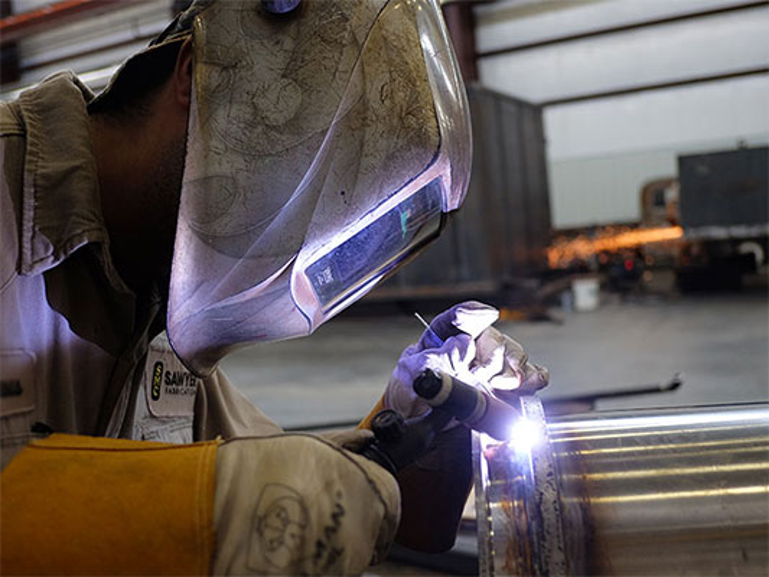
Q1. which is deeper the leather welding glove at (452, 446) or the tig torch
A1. The leather welding glove.

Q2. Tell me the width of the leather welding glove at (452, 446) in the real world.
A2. 169 mm.

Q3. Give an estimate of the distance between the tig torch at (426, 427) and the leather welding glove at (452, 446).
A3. 249 mm.

